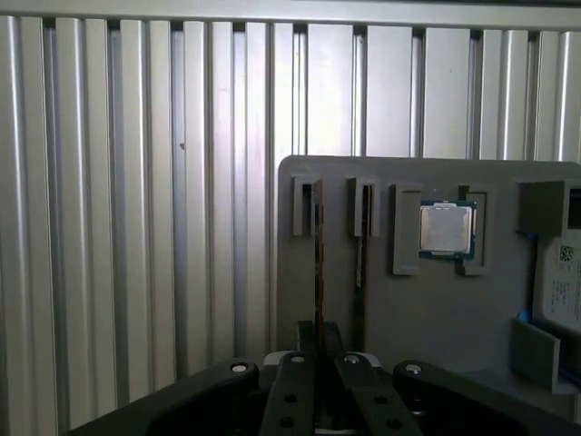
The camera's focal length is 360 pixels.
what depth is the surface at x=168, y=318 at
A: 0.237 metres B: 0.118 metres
A
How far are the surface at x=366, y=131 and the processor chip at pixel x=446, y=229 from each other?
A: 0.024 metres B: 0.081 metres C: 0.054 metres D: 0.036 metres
B
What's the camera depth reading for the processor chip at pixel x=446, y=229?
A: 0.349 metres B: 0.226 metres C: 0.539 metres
B
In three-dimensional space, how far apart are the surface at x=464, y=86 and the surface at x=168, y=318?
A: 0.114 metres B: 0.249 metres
B
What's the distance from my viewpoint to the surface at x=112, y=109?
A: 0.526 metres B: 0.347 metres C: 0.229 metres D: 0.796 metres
C
